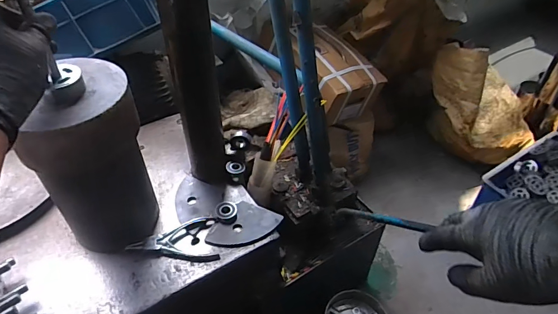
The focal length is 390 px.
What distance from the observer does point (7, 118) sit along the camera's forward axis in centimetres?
32.5

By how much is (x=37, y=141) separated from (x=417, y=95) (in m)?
1.310

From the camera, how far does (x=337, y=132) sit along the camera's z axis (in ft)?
3.948

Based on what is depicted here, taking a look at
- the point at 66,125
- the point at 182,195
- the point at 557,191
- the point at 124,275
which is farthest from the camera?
the point at 557,191

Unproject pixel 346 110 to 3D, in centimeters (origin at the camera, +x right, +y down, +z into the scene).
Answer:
(21.6, -14.6, 122.6)

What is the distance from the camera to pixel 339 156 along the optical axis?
1.233 m

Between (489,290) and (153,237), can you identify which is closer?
(489,290)

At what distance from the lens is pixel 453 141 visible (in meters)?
1.349

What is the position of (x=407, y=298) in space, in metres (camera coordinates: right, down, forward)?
(0.339, 0.375, 1.022)

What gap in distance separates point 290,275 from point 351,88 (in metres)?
0.571

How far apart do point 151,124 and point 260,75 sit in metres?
0.455

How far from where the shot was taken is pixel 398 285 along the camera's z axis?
41.79 inches

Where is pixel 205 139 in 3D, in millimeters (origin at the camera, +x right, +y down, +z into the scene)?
(-123, -29, 645)

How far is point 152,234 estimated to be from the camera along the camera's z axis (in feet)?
2.009

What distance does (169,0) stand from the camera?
47.0 cm

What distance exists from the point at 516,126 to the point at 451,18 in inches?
20.52

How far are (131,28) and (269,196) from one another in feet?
1.423

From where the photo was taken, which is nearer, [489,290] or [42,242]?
[489,290]

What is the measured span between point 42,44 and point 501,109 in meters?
1.428

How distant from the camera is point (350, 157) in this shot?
48.62 inches

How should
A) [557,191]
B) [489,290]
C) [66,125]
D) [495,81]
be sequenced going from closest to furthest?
[489,290] < [66,125] < [557,191] < [495,81]

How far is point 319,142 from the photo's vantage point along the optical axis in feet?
2.337

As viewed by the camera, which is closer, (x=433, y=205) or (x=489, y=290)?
(x=489, y=290)
